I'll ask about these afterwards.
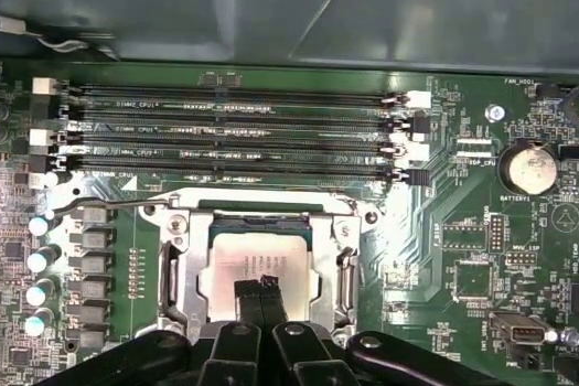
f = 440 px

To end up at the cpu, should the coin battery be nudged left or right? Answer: left
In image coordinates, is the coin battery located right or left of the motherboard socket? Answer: right
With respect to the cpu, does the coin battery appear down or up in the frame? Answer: up
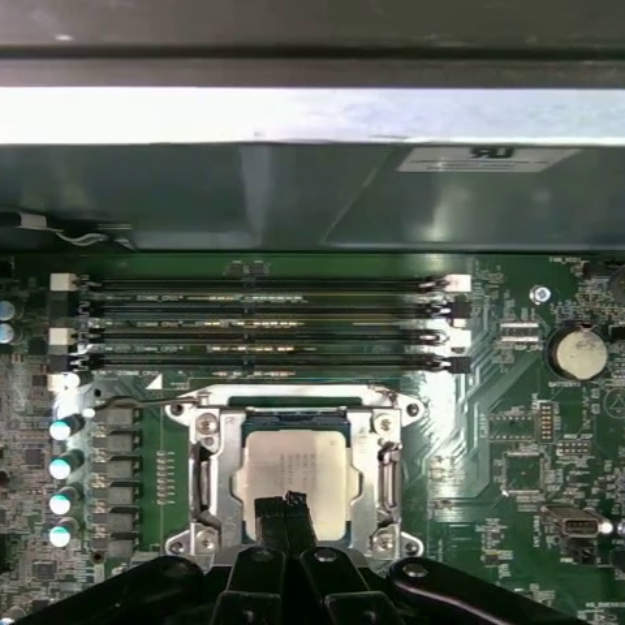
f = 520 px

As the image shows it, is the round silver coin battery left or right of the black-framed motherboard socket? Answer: right
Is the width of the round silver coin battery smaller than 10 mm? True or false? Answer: false
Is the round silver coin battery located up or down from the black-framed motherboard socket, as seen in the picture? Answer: up
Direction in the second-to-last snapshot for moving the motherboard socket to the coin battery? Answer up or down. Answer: up
